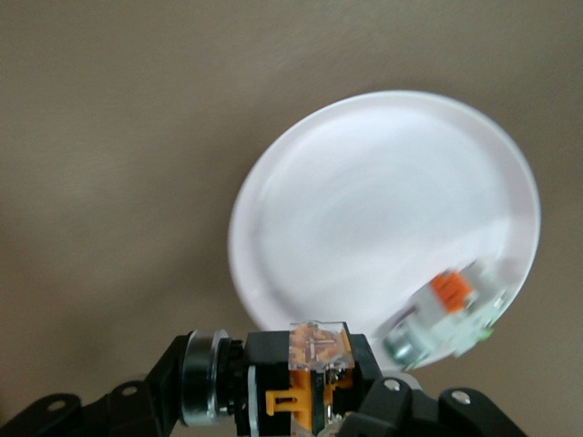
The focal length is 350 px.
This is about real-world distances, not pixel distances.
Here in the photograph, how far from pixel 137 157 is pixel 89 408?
0.492ft

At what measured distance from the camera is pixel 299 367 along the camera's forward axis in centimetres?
11.6

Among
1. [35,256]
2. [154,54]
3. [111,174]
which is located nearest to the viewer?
[154,54]

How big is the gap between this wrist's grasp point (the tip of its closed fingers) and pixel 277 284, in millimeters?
76

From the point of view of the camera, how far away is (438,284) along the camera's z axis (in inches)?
9.04

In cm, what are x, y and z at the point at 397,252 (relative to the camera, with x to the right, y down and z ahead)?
(6.8, 2.1, 22.9)

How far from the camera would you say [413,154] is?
0.206 meters

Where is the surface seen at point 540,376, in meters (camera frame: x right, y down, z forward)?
(0.191, 0.121, 0.269)

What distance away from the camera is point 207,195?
225mm

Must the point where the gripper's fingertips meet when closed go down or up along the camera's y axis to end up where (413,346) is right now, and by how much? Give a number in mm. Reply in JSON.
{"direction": "down", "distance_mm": 23}

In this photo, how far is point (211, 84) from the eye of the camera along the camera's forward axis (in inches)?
7.95

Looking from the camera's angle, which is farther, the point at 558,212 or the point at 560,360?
the point at 560,360

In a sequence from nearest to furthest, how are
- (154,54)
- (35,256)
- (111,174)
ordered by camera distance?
1. (154,54)
2. (111,174)
3. (35,256)

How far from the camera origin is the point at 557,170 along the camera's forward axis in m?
0.214

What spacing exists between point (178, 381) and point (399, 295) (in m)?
0.160

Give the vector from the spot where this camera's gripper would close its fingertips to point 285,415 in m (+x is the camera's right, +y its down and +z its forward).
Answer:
(0.008, 0.008, -0.043)

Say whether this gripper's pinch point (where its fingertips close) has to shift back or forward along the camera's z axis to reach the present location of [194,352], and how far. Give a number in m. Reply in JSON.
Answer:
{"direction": "back", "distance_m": 0.036}

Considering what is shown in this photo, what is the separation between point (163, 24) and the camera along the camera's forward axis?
7.54 inches

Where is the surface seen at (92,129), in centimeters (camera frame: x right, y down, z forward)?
(-12.2, -5.5, 21.3)

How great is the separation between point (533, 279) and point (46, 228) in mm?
334

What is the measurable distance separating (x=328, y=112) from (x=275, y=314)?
0.136m

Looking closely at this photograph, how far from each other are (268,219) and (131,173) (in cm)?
9.1

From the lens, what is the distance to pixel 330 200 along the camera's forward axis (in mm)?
218

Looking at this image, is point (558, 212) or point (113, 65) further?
point (558, 212)

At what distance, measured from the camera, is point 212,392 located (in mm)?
122

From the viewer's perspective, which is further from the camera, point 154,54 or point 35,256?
point 35,256

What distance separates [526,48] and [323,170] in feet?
0.421
